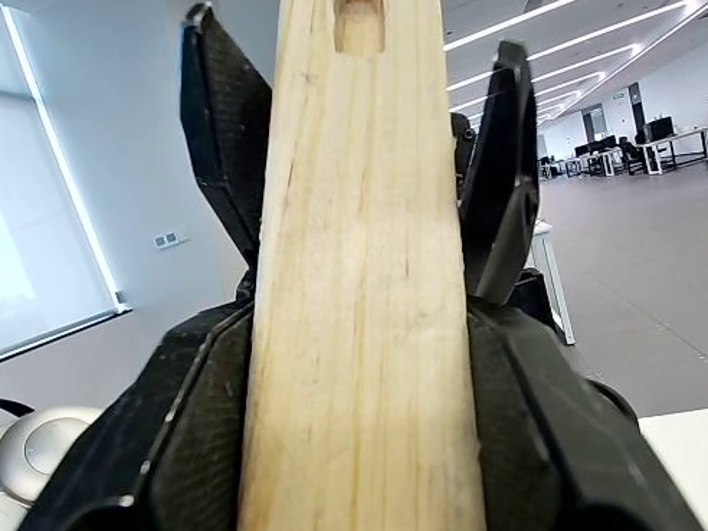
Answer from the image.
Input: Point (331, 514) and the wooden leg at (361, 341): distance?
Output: I'd say 0.028 m.
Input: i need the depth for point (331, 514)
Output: That's 0.070 m.
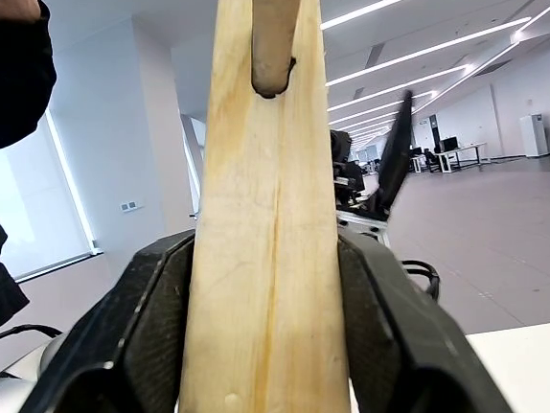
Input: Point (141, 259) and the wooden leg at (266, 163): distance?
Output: I'd say 0.044 m.
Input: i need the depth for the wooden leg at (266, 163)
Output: That's 0.088 m.
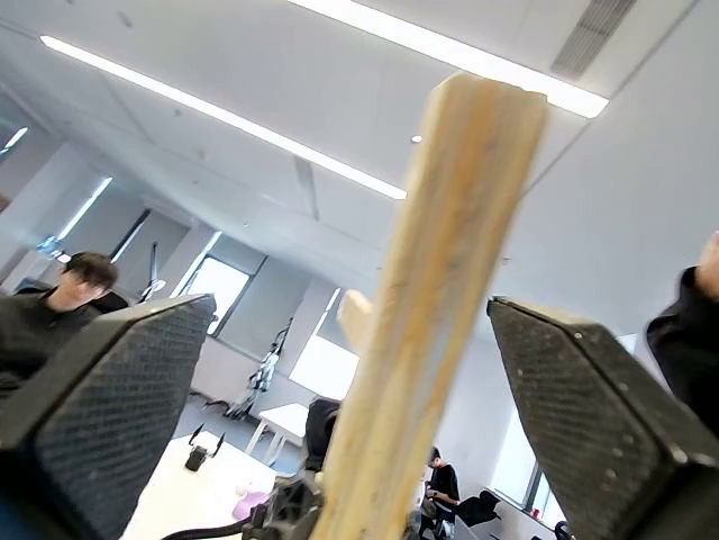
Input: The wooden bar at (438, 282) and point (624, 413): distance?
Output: I'd say 0.063 m.
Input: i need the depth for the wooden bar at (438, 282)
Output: That's 0.116 m.
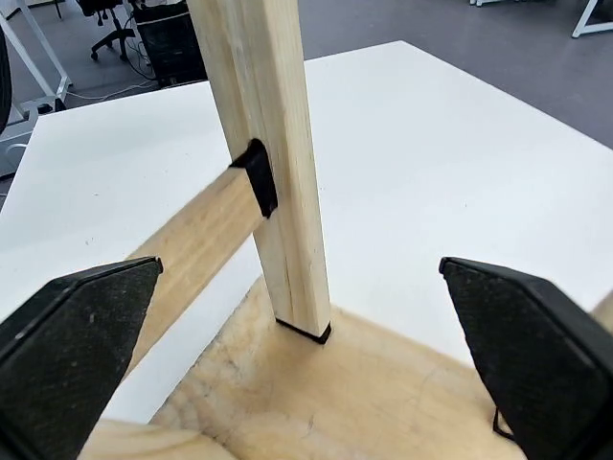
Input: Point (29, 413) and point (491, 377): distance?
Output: I'd say 0.108 m.
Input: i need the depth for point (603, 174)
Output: That's 0.309 m.
